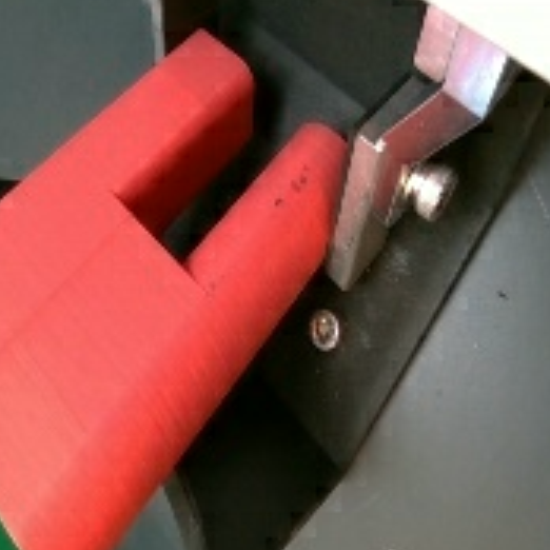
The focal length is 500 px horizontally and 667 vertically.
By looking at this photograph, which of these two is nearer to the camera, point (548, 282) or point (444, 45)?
point (444, 45)

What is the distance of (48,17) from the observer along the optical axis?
0.718 ft

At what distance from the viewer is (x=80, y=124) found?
211 mm

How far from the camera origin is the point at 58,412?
98mm

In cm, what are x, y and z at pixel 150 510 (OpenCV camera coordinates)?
(-5.1, 7.2, 19.8)

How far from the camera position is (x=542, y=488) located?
13.5 cm

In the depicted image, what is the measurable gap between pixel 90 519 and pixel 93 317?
0.106ft

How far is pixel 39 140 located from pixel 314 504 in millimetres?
178

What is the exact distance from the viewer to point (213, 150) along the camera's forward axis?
15.2 cm

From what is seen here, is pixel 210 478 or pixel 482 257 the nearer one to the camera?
pixel 210 478

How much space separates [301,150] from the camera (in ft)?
0.46

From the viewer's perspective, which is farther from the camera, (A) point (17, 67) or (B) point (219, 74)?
(A) point (17, 67)

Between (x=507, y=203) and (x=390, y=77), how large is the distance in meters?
0.04

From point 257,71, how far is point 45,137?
11.7 centimetres

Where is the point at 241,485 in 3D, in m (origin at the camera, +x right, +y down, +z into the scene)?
(-0.008, 0.038, 0.121)

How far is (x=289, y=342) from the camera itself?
0.521ft

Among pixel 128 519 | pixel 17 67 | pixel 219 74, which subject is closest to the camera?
pixel 128 519

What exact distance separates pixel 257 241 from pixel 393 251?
43 mm

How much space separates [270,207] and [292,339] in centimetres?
4.1

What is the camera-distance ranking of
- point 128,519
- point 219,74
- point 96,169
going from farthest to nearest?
point 219,74, point 96,169, point 128,519

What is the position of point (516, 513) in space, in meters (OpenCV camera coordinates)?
(0.064, 0.048, 0.138)

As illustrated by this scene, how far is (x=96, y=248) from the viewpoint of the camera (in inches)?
4.61

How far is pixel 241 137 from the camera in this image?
0.16 metres
